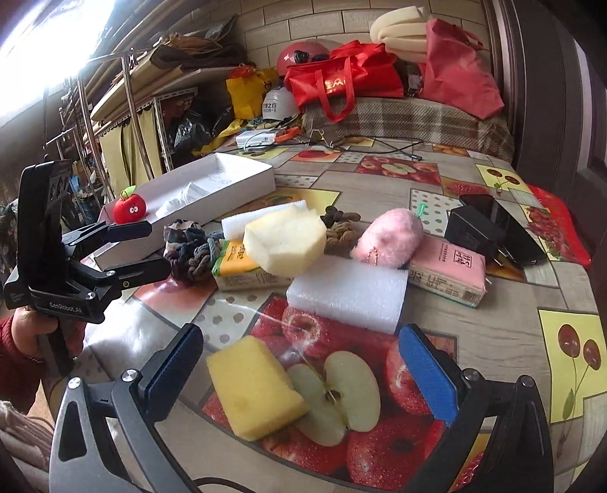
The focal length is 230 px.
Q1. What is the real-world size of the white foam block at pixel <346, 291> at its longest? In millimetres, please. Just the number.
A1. 85

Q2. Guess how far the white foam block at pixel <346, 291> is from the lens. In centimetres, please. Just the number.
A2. 17.1

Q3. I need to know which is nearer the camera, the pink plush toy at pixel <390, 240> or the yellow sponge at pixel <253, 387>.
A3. yellow sponge

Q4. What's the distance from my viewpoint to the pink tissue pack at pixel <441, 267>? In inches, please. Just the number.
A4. 6.5

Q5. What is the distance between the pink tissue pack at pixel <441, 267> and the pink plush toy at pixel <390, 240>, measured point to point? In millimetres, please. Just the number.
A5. 50

